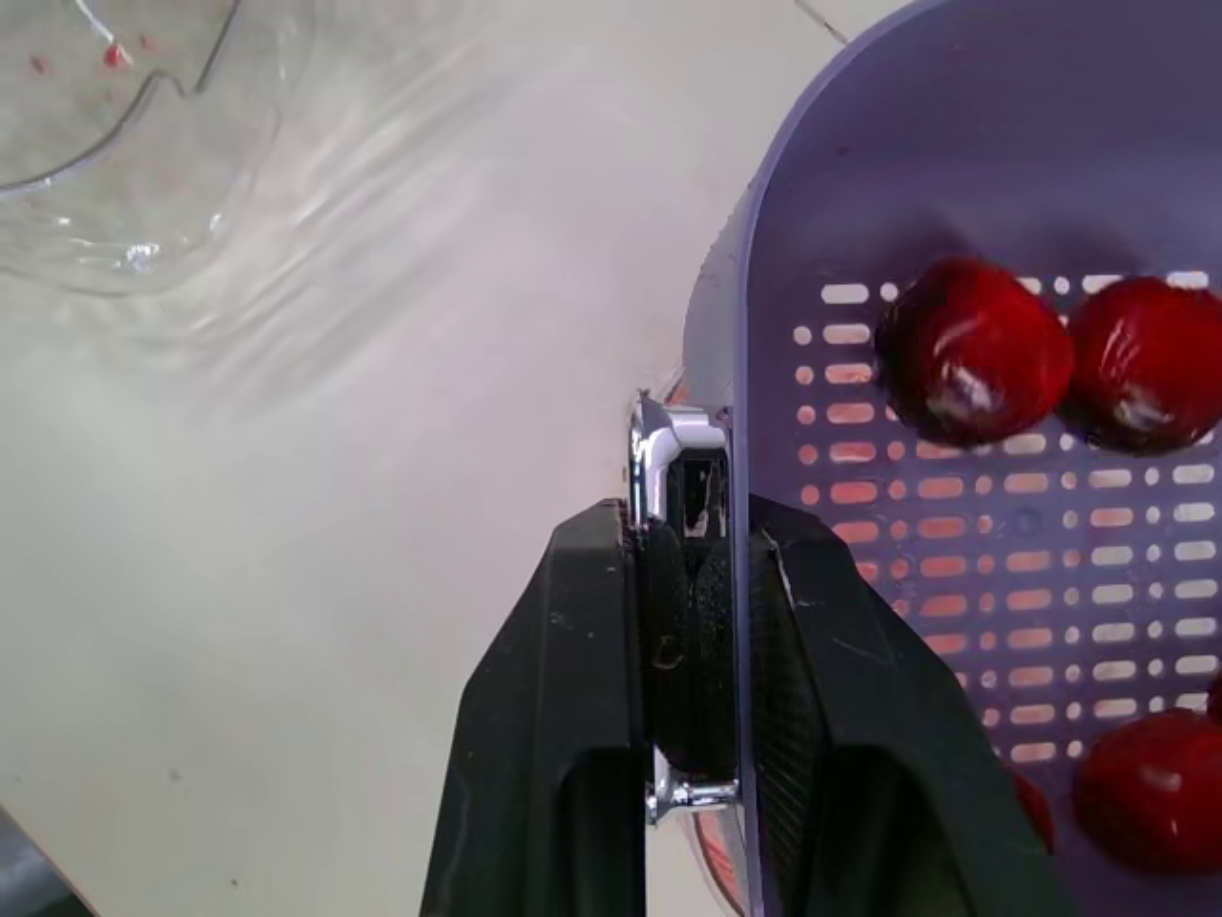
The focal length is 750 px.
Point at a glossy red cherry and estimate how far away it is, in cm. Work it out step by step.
Position in the image: (1148, 788)
Opposite edges: (1147, 719), (1147, 870)
Size in the image = 870 − 719 = 151 px
Physical size ≈ 2.5 cm
Depth = focal length × physical size / size in the image = 750 × 2.5 / 151 = 12.4 cm
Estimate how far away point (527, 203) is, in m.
0.263
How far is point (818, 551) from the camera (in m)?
0.074
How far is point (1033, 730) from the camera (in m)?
0.137
